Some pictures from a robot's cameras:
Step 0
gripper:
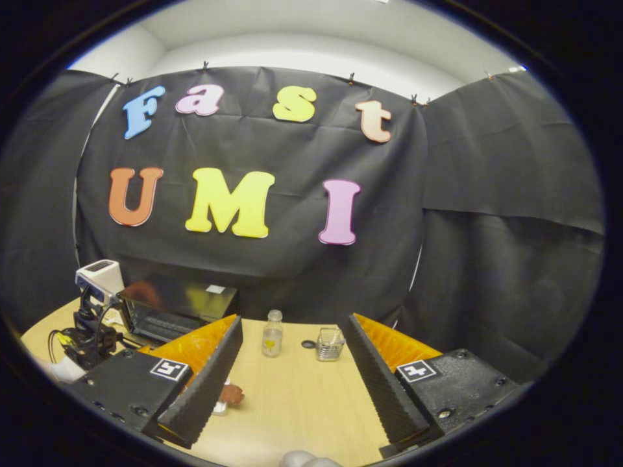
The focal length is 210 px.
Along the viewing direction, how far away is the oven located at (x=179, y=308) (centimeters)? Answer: 41.7
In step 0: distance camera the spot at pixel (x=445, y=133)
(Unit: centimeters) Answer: 73.1
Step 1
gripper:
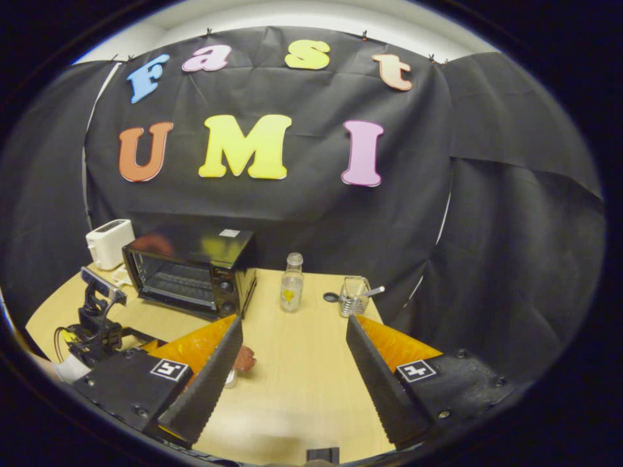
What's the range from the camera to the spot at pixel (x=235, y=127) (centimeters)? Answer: 67.3
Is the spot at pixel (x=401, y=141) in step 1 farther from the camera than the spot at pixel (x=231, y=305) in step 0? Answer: yes
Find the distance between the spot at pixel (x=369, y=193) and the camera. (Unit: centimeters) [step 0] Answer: 85.5
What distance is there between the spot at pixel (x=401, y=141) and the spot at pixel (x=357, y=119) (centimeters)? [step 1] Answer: 20.5
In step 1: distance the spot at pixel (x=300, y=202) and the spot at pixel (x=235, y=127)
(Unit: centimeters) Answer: 43.8
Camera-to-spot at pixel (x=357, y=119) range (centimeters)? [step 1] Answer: 69.2
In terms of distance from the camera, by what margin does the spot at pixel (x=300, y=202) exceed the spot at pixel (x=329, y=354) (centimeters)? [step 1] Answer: 38.4
